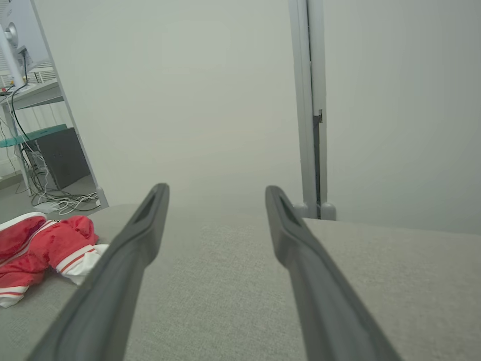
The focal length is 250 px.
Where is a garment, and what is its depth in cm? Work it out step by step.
Position in the image: (31, 243)
Edges: (5, 222), (27, 289)
Apparent size = sqrt((27 - 5)**2 + (289 - 222)**2) = 71 px
Physical size ~ 10.3 cm
Distance = focal length * physical size / apparent size = 250 * 10.3 / 71 = 36.3 cm
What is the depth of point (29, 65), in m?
1.447
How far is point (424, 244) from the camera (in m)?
0.323
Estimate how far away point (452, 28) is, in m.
0.438
